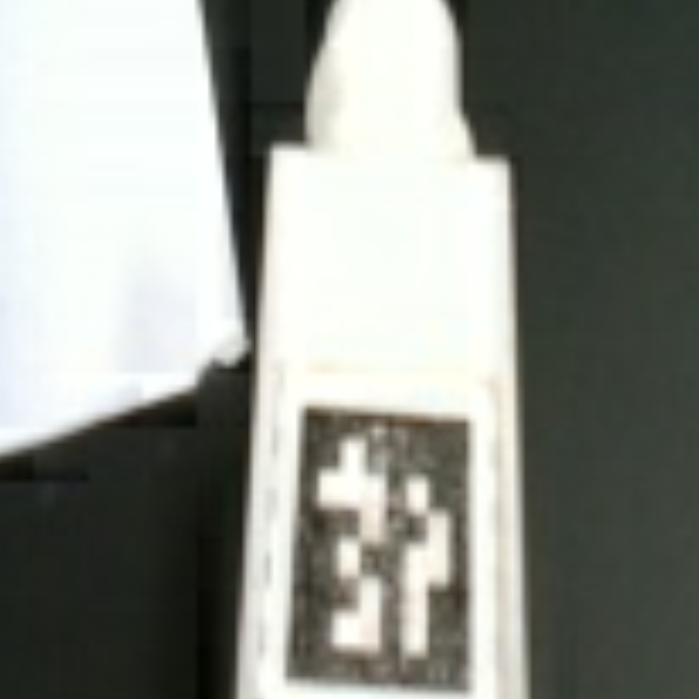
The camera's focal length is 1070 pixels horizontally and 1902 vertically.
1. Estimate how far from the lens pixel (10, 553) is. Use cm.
15.1 centimeters or so.
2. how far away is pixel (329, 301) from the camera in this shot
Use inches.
That's 5.1 inches.
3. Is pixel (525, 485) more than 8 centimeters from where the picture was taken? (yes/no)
yes
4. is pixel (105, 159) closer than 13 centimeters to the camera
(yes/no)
no
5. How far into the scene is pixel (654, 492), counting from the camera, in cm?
About 15.4 centimeters.
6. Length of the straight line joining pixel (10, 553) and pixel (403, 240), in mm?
The distance is about 62 millimeters.
